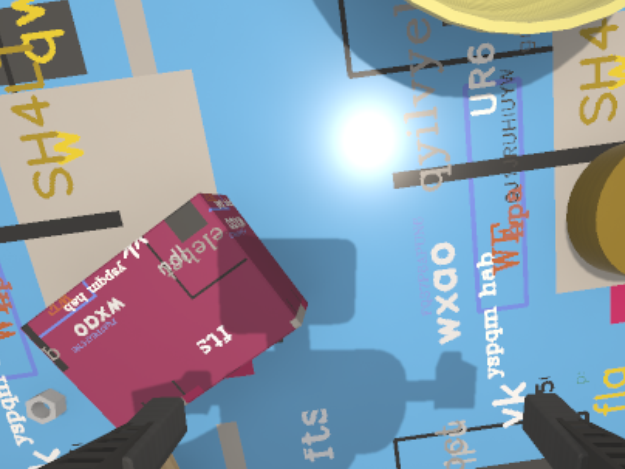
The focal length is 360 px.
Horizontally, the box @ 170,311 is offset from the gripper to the left.
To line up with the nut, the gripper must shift left.
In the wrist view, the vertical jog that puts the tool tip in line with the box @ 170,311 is 20 mm up.
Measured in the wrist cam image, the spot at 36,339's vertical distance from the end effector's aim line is 10 mm up.
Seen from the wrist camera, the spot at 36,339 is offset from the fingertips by 116 mm to the left.
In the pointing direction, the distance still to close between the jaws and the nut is 59 mm.
